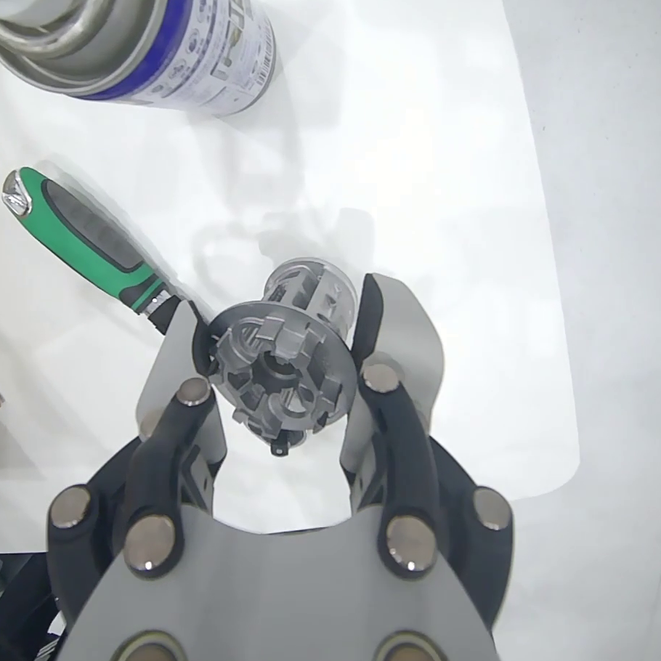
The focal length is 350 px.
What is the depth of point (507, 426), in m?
0.197
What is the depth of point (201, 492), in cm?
7.9
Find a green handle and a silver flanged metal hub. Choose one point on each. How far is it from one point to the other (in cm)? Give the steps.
Green handle: at (73, 230), depth ≈ 16.0 cm
Silver flanged metal hub: at (286, 368), depth ≈ 11.0 cm
Gap in the image plane ≈ 11.1 cm
Depth gap = 16.0 − 11.0 = 5.0 cm
Total distance = √(gap in the image plane² + depth gap²) = √(11.1² + 5.0²) = 12.2 cm
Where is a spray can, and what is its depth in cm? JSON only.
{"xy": [92, 1], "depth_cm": 5.2}
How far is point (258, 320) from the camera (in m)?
0.106
